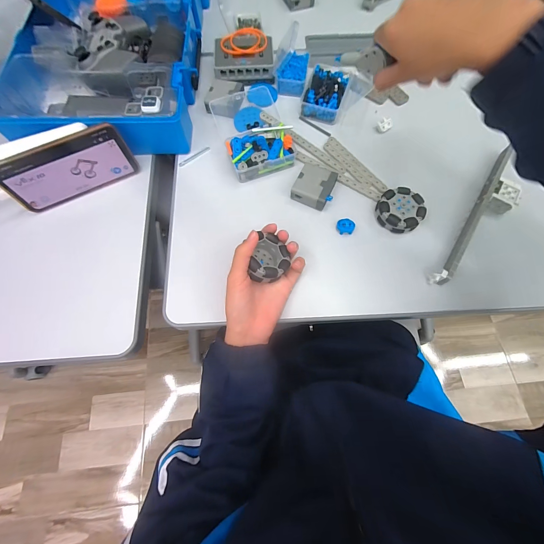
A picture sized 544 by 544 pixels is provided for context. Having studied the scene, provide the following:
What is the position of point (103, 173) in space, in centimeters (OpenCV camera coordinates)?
(-24.1, -14.1, 39.1)

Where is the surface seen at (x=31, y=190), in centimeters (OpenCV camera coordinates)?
(-32.3, -11.0, 36.8)

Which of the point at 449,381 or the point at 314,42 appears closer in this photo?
the point at 314,42

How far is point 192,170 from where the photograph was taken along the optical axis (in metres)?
0.420

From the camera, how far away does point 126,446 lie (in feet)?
2.751

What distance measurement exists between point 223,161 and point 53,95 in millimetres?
320

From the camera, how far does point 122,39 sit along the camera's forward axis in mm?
423

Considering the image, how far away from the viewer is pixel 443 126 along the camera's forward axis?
428 millimetres

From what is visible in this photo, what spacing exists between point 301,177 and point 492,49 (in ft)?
0.730

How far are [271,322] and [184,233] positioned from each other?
18.3 cm

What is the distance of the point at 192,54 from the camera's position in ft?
1.495

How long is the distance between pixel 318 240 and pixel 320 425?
0.230 meters

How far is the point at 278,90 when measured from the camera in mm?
463

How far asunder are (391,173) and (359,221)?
10.4 centimetres

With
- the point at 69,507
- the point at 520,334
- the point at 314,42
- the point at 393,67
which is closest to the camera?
the point at 393,67

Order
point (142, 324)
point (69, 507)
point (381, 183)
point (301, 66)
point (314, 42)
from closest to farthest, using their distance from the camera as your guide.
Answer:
point (142, 324)
point (381, 183)
point (301, 66)
point (314, 42)
point (69, 507)

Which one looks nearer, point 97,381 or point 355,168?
point 355,168

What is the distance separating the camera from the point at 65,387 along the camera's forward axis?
2.892 ft

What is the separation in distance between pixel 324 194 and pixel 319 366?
0.251 m

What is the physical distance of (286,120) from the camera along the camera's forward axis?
44.8 centimetres

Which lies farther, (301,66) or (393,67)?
(301,66)

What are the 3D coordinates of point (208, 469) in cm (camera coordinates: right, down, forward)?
(-7.0, 22.0, 30.5)

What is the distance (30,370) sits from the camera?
0.846 metres
